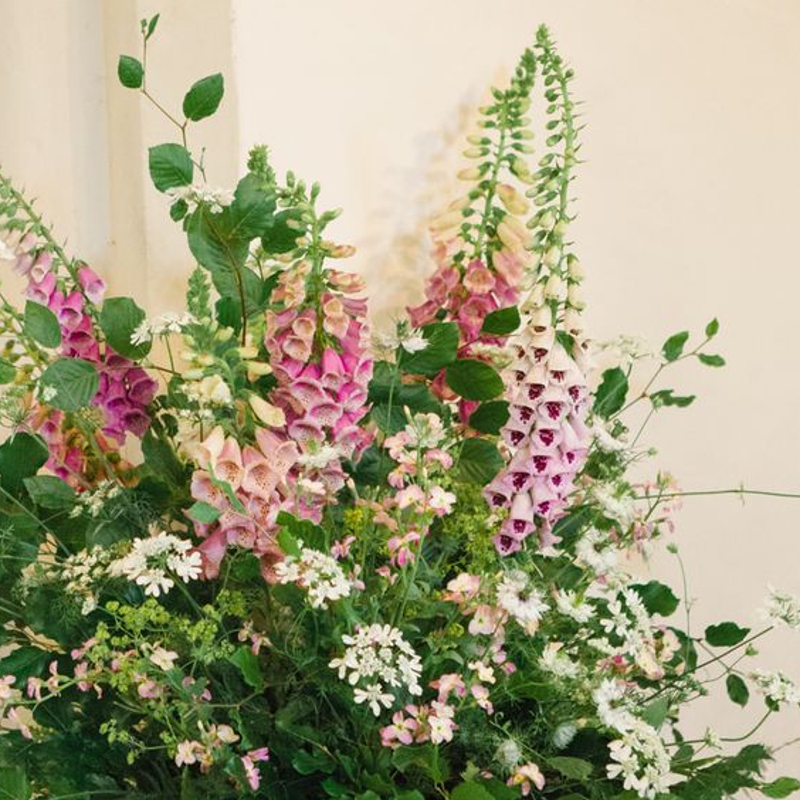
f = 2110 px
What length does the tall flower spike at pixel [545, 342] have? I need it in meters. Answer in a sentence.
End to end, the tall flower spike at pixel [545, 342] spans about 0.50 m.
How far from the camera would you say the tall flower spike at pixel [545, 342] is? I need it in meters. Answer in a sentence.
The distance between the lens and the tall flower spike at pixel [545, 342] is 2.09 m.
